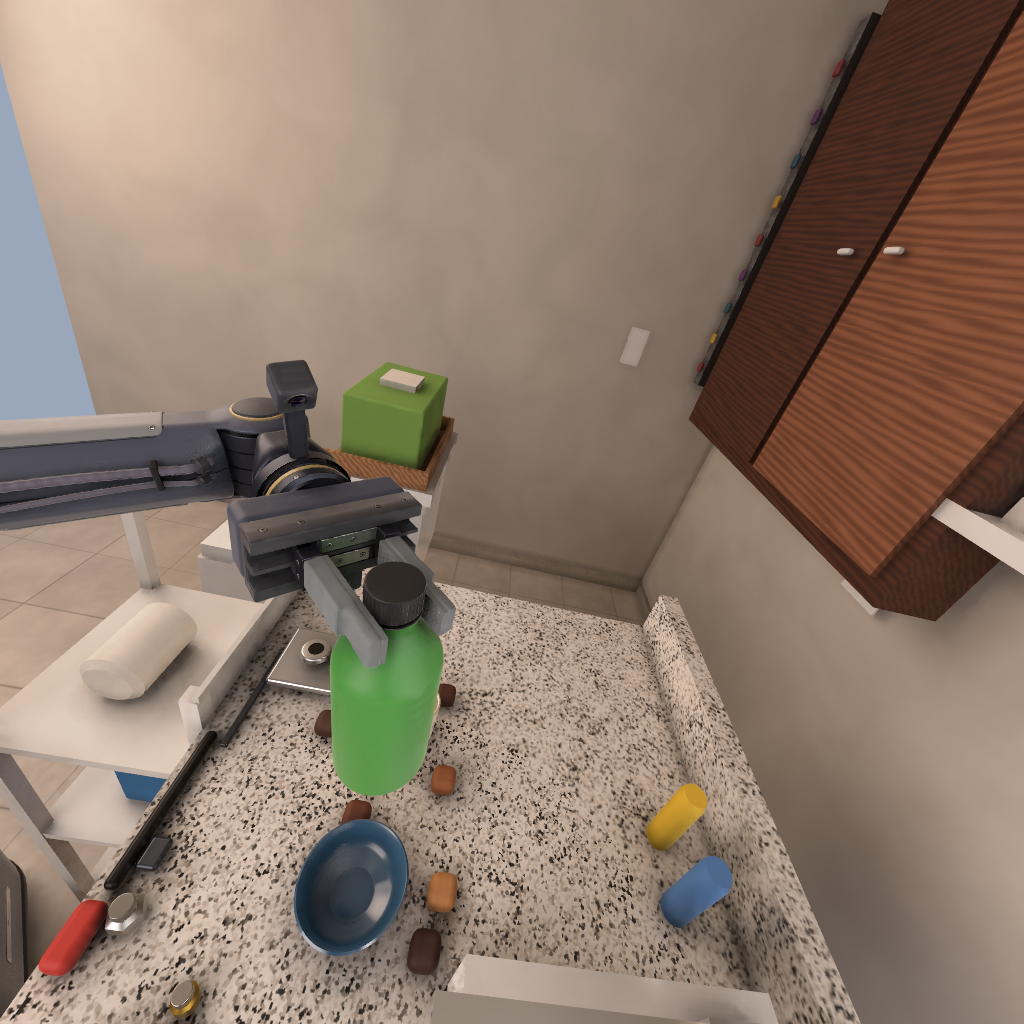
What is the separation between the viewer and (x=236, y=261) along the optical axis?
1.738 metres

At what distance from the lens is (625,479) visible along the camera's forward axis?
7.140 feet

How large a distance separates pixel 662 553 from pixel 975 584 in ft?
4.738

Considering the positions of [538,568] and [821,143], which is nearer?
[821,143]

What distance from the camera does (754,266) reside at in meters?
1.628

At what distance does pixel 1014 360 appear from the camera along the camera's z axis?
0.733m

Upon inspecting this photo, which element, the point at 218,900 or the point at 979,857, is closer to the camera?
the point at 218,900

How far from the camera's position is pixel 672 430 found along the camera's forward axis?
2034 mm

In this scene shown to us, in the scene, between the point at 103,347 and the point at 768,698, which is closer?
the point at 768,698

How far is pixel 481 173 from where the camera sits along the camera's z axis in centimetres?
156.2

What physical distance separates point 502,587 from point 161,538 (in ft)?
5.335

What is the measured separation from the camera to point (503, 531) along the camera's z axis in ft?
7.771

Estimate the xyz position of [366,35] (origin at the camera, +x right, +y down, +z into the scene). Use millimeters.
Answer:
(-476, -1559, 1390)

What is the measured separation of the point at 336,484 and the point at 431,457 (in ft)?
3.447

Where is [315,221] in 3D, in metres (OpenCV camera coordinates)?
(-0.767, -1.133, 1.657)

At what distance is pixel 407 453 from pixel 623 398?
120.0 cm

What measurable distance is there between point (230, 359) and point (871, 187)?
2399 millimetres

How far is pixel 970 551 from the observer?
2.675 feet

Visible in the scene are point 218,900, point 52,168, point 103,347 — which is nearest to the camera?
point 218,900

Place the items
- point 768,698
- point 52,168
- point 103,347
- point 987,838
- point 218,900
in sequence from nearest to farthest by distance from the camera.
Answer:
point 218,900 → point 987,838 → point 768,698 → point 52,168 → point 103,347

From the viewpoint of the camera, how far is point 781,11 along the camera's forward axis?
1328mm

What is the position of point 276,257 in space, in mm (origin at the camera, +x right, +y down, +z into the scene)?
(-957, -1034, 1725)

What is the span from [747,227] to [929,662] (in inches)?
61.70
